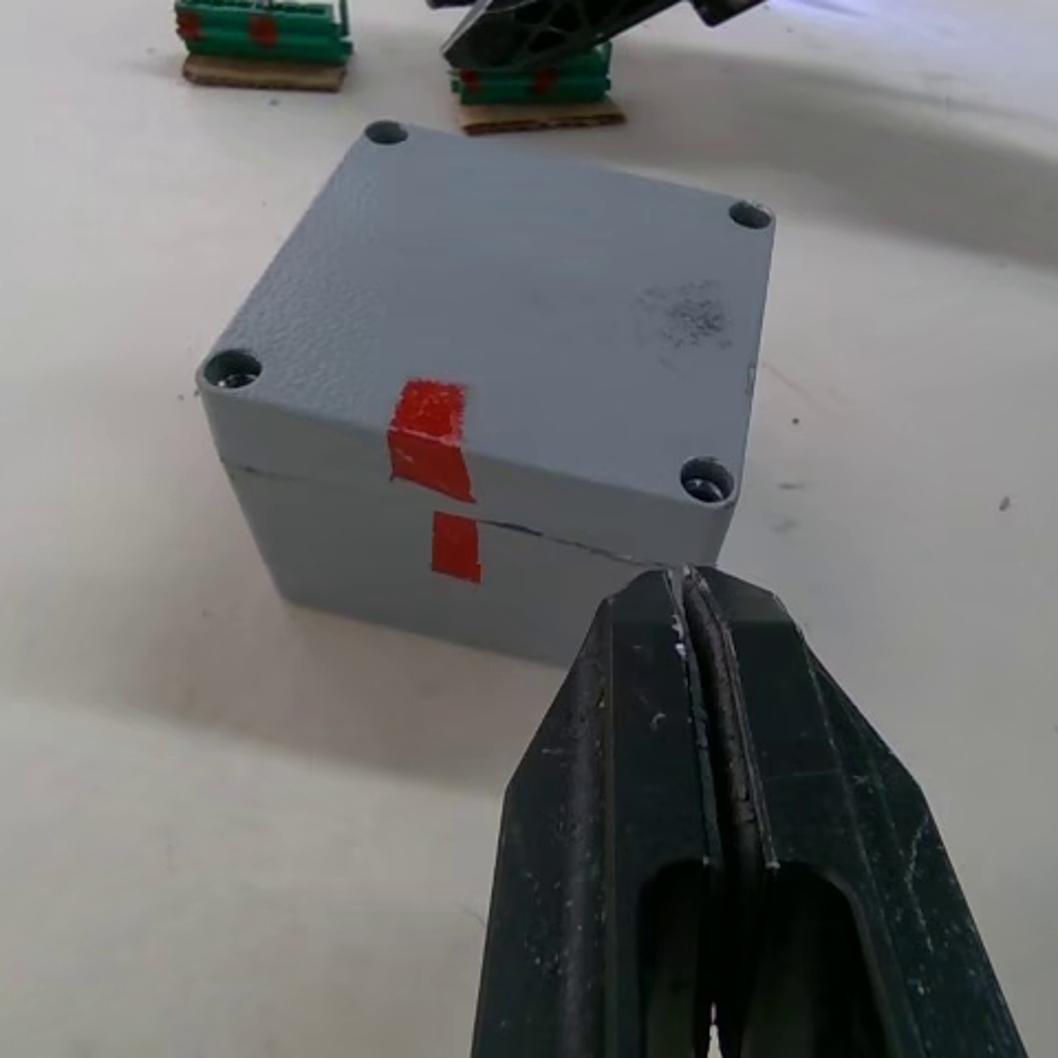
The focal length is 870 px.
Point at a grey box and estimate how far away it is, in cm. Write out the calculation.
Pixel: (474, 391)
Opposite edges: (224, 337), (743, 450)
Apparent size = √((743 - 224)² + (450 - 337)²) = 531 px
Real size ≈ 7.2 cm
Depth = focal length · real size / apparent size = 870 · 7.2 / 531 = 11.8 cm
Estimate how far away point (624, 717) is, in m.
0.067
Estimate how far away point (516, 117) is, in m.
0.254
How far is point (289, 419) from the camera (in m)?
0.113
